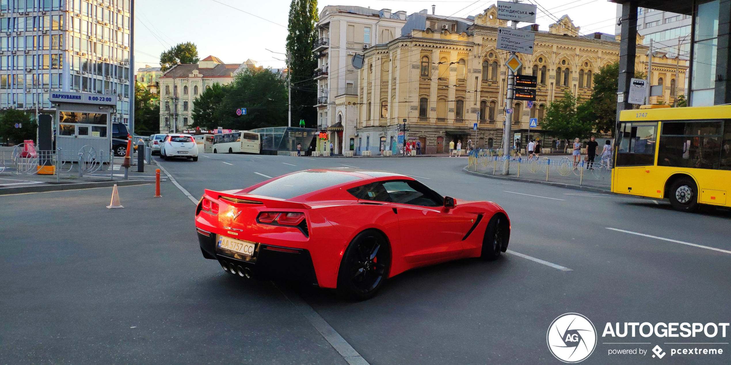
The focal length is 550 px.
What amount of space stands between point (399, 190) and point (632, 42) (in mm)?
23089

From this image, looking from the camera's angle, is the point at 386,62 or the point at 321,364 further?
the point at 386,62

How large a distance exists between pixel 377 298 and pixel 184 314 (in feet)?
5.87

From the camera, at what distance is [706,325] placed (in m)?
4.61

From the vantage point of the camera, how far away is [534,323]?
4613 millimetres

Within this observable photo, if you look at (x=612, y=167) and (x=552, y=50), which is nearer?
(x=612, y=167)

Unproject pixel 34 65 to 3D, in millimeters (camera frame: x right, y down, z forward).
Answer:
(-47445, -16831, 78375)

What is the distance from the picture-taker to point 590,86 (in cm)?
6725

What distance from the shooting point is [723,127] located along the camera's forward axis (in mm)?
13305

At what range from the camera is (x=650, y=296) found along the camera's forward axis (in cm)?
547

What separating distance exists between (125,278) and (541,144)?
6190cm

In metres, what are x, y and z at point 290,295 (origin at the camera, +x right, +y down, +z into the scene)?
(-0.73, 1.11, 5.34)

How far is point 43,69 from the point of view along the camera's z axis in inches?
3078

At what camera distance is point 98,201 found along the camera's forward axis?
496 inches

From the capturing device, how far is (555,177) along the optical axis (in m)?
25.7

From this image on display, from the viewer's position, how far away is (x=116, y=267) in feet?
20.6

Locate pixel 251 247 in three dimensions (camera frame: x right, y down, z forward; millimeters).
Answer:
(-1039, 592, 4973)

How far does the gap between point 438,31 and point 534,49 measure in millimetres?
11545

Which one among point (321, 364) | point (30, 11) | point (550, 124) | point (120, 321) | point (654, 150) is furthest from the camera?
point (30, 11)

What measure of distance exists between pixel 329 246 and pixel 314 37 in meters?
75.2

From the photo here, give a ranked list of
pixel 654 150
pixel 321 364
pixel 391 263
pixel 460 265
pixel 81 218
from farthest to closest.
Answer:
pixel 654 150 → pixel 81 218 → pixel 460 265 → pixel 391 263 → pixel 321 364

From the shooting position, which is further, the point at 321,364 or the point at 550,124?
the point at 550,124

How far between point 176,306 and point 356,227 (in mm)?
1744
